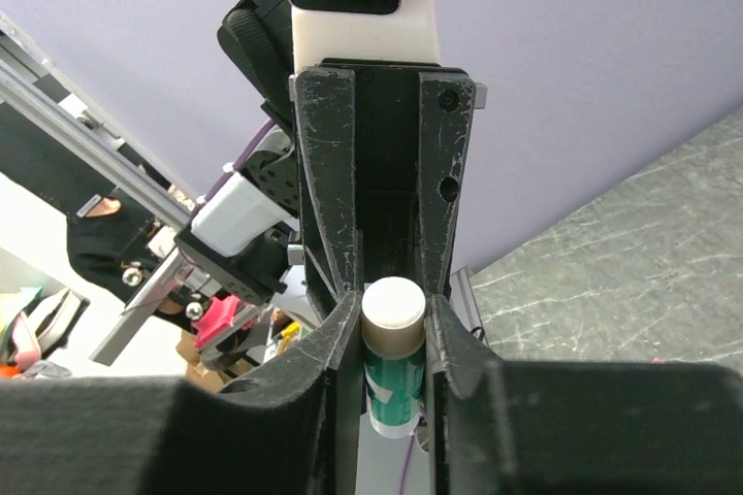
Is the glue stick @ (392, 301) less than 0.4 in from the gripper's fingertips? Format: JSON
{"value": false}
